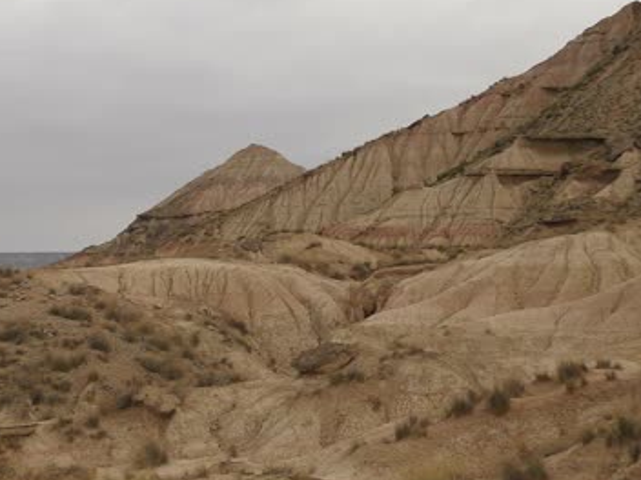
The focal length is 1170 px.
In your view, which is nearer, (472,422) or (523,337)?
(472,422)

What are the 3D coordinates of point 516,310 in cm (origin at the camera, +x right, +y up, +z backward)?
(732, -262, -4434)

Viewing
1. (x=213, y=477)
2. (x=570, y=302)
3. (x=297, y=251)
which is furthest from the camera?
(x=297, y=251)

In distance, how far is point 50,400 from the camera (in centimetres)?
3056

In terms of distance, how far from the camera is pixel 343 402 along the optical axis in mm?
27202

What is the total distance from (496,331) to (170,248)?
44.4m

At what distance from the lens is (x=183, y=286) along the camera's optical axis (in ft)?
173

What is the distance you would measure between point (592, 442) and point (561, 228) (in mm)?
38329

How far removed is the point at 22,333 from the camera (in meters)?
34.6

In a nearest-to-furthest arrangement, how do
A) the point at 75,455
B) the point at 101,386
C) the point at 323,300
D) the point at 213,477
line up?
1. the point at 213,477
2. the point at 75,455
3. the point at 101,386
4. the point at 323,300

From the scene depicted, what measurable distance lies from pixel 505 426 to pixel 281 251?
46.6 meters

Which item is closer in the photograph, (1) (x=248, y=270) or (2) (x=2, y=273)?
(2) (x=2, y=273)

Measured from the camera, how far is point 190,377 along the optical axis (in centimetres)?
3377

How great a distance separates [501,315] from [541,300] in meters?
5.92

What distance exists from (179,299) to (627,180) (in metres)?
25.9

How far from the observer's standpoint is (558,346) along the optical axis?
32884 mm

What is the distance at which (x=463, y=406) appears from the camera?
22.3 m

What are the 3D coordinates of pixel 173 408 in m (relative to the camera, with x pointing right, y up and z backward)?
(-3.67, -4.21, -29.21)

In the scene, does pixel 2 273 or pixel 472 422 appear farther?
pixel 2 273

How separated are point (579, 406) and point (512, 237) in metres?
38.6

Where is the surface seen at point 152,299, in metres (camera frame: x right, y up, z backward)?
(-6.89, -2.42, -47.66)

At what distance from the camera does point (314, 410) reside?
89.6ft

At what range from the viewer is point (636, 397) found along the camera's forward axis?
20999 mm
